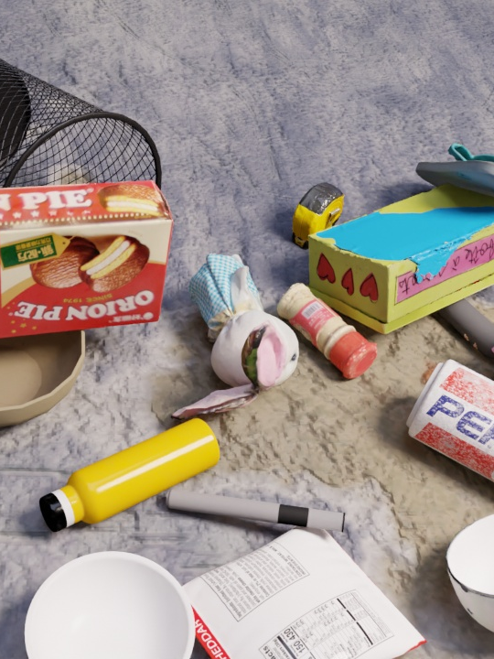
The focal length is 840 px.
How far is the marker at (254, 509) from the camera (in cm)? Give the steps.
Edges: (165, 498), (344, 522)
Real size parallel to the image plane ≈ 14.2 cm
Apparent size = sqrt((344 - 165)^2 + (522 - 498)^2) = 181 px
Distance = focal length * real size / apparent size = 840 * 14.2 / 181 = 65.9 cm
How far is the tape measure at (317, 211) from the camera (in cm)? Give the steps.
Edges: (335, 186), (296, 245)
Real size parallel to the image plane ≈ 7.9 cm
Apparent size = sqrt((335 - 296)^2 + (245 - 186)^2) = 71 px
Distance = focal length * real size / apparent size = 840 * 7.9 / 71 = 93.5 cm
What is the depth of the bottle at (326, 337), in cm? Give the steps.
Edges: (283, 296), (368, 368)
Real size parallel to the image plane ≈ 11.0 cm
Apparent size = sqrt((368 - 283)^2 + (368 - 296)^2) = 111 px
Distance = focal length * real size / apparent size = 840 * 11.0 / 111 = 83.2 cm
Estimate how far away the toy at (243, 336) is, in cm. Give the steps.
Edges: (222, 254), (222, 411)
Real size parallel to the image plane ≈ 14.6 cm
Apparent size = 411 - 254 = 157 px
Distance = focal length * real size / apparent size = 840 * 14.6 / 157 = 78.1 cm
